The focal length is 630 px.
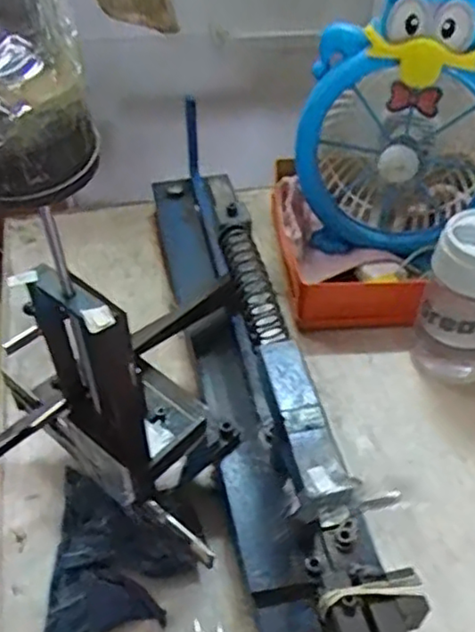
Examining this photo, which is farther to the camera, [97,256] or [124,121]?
[124,121]

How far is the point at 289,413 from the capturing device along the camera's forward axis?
41.3 cm

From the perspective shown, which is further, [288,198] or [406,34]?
[288,198]

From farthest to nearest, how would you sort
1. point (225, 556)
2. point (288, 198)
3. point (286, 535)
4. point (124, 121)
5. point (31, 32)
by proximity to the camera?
point (124, 121) > point (288, 198) > point (225, 556) > point (286, 535) > point (31, 32)

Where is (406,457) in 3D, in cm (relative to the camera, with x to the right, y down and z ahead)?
(15.8, 13.2, 58.3)

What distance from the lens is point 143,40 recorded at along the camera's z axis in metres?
1.07

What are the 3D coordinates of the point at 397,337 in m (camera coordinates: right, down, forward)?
(0.172, 0.025, 0.687)

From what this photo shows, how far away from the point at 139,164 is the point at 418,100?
76.6 cm

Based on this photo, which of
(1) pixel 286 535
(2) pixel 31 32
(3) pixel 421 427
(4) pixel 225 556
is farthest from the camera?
(3) pixel 421 427

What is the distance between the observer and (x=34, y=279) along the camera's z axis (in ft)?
1.16

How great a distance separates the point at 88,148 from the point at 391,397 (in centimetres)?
45.6

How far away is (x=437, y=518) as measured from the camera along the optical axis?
0.54 metres

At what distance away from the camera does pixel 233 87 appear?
3.694 ft

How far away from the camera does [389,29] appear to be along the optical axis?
2.090ft

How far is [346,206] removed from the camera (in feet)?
2.65

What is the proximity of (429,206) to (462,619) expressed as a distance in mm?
515

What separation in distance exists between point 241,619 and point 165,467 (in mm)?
141

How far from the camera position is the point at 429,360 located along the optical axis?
670 millimetres

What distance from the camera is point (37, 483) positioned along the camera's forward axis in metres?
0.56

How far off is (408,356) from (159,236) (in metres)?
0.35

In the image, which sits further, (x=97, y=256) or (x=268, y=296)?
(x=97, y=256)

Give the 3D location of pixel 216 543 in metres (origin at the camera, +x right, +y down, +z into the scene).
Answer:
(-0.018, 0.192, 0.517)

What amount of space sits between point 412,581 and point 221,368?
307mm
